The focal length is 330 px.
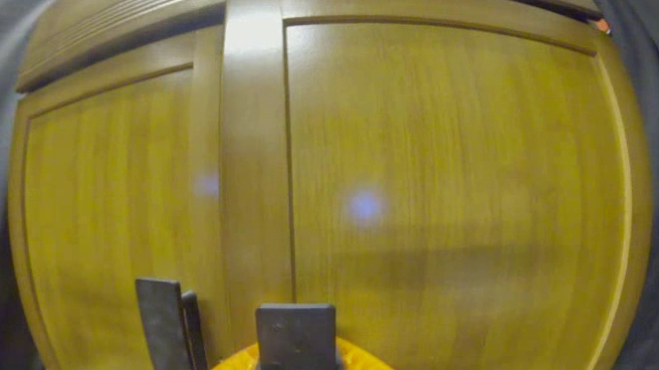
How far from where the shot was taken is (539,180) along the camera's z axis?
0.474 ft

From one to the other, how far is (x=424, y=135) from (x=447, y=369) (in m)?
0.14

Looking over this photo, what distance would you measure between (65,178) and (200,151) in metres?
0.13

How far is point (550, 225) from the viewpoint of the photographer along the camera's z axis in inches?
5.61

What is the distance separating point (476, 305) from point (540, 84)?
5.63 inches

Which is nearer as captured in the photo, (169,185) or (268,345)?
(268,345)

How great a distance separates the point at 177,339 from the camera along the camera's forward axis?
12.9 cm

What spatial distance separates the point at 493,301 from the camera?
0.14 m

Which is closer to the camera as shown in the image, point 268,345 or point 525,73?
point 268,345

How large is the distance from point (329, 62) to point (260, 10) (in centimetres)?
5.8

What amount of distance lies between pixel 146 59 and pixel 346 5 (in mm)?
133

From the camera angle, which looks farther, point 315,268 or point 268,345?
point 315,268

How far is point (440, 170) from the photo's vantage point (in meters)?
0.15

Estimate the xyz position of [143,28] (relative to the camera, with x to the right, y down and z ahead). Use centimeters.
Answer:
(-12.6, -13.1, 17.3)

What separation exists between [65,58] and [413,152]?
0.924 ft

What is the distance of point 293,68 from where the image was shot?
15.2 centimetres

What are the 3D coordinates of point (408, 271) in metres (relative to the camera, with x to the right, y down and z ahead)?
(0.039, 0.046, 0.144)

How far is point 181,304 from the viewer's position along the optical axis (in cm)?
13.5

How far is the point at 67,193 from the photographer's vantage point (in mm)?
177

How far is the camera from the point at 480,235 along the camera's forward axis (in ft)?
0.47

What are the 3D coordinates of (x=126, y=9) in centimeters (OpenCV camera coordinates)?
(-14.9, -16.1, 17.5)
